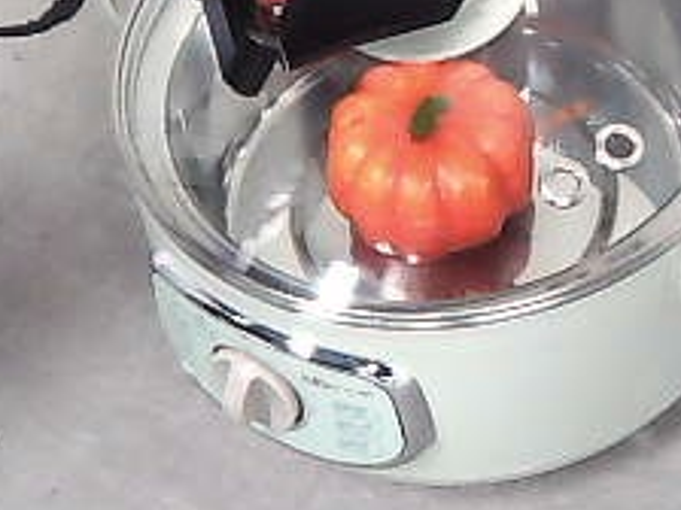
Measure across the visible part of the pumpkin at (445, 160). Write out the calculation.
Real size ≈ 7.7 cm
Edge pixels: (326, 160), (533, 160)
Apparent size = 533 - 326 = 207 px
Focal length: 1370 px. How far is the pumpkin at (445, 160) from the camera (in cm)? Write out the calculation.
Distance from the camera = focal length · real size / apparent size = 1370 · 7.7 / 207 = 51.0 cm
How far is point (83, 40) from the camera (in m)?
0.714
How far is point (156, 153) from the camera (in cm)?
50.2
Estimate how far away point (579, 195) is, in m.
0.549
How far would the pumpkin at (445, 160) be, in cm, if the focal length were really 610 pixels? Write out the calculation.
Distance from the camera = focal length · real size / apparent size = 610 · 7.7 / 207 = 22.7 cm
